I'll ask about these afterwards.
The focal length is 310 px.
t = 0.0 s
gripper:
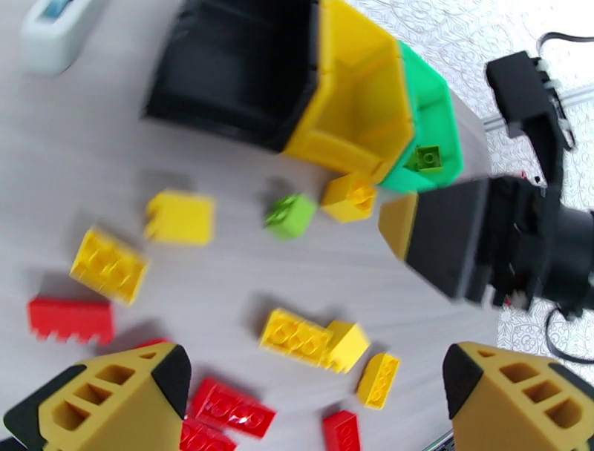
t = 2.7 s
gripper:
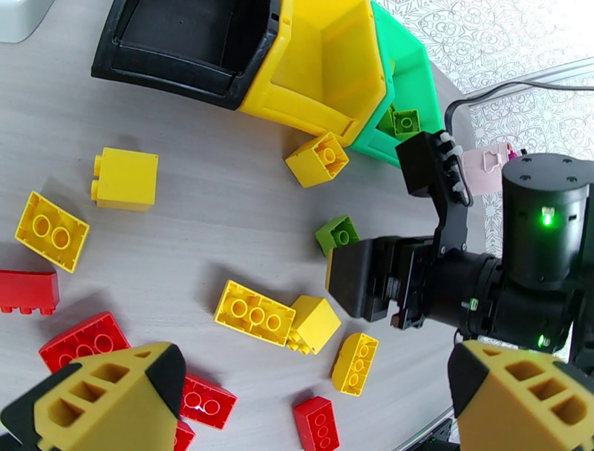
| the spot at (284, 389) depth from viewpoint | 9.9 in |
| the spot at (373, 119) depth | 11.2 in |
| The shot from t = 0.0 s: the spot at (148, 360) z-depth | 2.9 in |
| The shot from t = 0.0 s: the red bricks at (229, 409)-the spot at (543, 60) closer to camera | the spot at (543, 60) |
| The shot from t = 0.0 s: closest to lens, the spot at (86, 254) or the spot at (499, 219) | the spot at (499, 219) |
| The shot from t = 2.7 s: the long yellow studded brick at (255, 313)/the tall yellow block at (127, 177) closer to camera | the tall yellow block |
